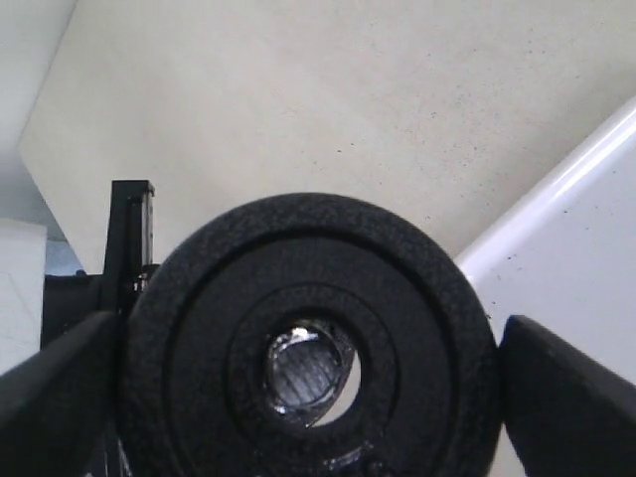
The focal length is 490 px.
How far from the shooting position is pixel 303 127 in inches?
17.12

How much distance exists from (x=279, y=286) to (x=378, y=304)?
20mm

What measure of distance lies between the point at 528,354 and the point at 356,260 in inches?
1.59

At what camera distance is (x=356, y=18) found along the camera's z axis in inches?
16.32

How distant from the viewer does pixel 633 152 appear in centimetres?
27.9

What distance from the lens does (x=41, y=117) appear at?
76.9cm

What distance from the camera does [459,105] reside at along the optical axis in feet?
1.14

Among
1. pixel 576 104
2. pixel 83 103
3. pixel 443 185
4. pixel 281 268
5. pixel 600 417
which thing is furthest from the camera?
pixel 83 103

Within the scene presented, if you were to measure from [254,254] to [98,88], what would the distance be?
65.8 cm

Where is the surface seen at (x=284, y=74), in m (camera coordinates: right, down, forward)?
(-0.030, -0.134, 0.457)

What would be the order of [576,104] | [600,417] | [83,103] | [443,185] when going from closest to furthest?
1. [600,417]
2. [576,104]
3. [443,185]
4. [83,103]

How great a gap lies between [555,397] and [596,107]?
256mm

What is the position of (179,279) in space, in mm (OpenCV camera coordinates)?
(-27, 12, 97)

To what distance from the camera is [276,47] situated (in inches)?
18.44

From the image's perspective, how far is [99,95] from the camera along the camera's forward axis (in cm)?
66.2

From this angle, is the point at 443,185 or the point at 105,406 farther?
the point at 443,185

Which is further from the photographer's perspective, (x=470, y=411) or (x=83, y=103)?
(x=83, y=103)

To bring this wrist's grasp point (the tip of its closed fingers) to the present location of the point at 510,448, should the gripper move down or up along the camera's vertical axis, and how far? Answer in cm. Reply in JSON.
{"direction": "down", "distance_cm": 10.9}

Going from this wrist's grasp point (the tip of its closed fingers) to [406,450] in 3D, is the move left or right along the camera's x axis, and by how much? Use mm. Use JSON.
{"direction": "right", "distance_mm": 18}

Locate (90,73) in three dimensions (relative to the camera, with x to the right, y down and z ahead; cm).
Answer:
(-31.3, -20.1, 68.6)

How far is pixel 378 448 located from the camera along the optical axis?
94 mm

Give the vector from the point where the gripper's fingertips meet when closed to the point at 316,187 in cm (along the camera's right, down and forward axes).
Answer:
(0.0, -5.8, 29.8)

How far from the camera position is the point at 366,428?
3.74 inches

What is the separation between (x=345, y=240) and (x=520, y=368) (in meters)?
0.05

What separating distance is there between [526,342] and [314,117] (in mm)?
349

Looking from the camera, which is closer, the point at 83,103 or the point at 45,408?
the point at 45,408

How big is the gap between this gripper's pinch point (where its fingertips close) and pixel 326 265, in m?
0.03
